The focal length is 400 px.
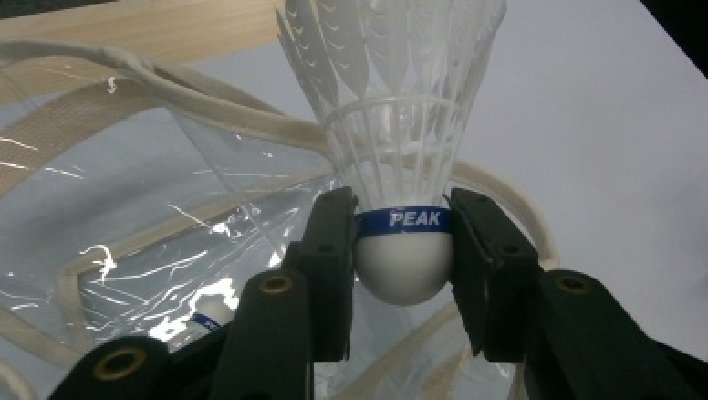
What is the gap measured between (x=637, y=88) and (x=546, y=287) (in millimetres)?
512

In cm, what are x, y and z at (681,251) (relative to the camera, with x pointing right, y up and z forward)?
(32.7, -5.1, 38.5)

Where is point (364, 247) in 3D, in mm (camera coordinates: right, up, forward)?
(2, -11, 92)

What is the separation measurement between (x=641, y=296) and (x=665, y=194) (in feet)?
0.41

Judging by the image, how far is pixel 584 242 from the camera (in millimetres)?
365

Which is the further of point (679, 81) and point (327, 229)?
point (679, 81)

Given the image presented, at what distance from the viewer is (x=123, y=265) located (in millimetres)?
273

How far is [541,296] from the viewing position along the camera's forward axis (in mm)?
70

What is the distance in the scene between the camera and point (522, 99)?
412mm

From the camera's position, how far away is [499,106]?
0.40 m

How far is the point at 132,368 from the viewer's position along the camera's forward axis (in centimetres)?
5.6

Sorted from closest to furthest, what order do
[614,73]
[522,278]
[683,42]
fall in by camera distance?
1. [522,278]
2. [614,73]
3. [683,42]

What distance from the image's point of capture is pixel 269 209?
309 millimetres

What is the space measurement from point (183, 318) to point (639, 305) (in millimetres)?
386

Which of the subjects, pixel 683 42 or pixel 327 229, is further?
pixel 683 42

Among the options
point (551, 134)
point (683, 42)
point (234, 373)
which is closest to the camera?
point (234, 373)

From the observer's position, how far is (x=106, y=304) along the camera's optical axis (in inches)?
10.37

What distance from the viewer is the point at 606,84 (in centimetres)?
44.7

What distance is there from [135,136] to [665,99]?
0.56 m

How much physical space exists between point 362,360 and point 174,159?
20.7 centimetres

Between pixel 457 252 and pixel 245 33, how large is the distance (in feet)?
1.13

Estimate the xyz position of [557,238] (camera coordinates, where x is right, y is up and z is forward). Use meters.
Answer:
(0.188, -0.035, 0.360)

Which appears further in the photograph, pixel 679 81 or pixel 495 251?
pixel 679 81
